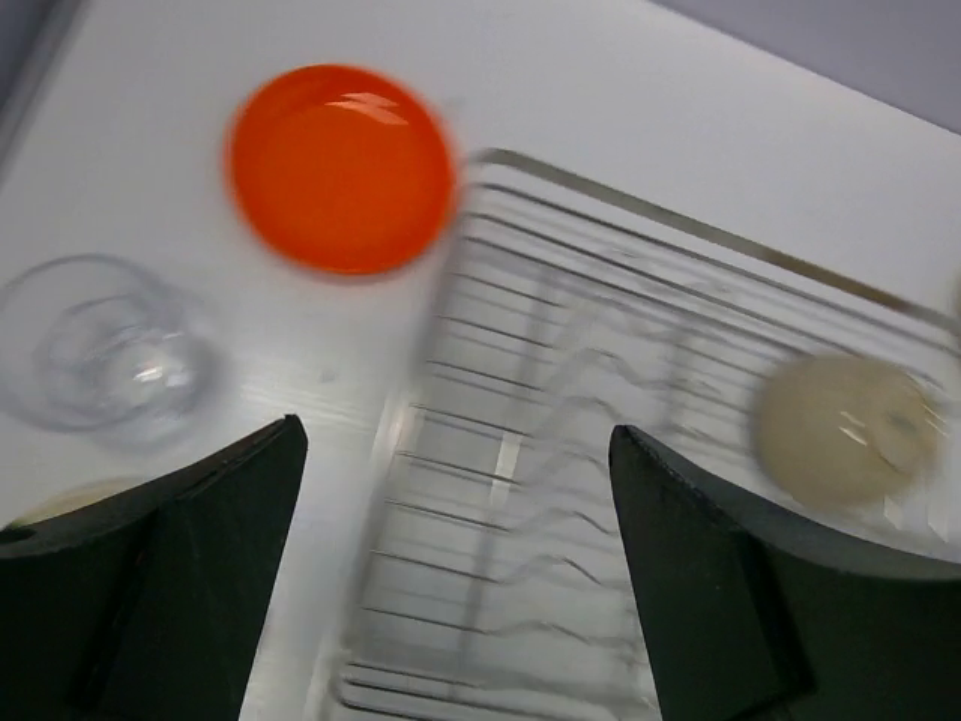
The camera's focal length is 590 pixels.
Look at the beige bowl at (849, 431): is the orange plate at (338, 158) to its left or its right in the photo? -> Left.
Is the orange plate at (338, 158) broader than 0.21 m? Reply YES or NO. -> NO.
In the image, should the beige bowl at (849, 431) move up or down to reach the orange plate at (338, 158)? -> Up.
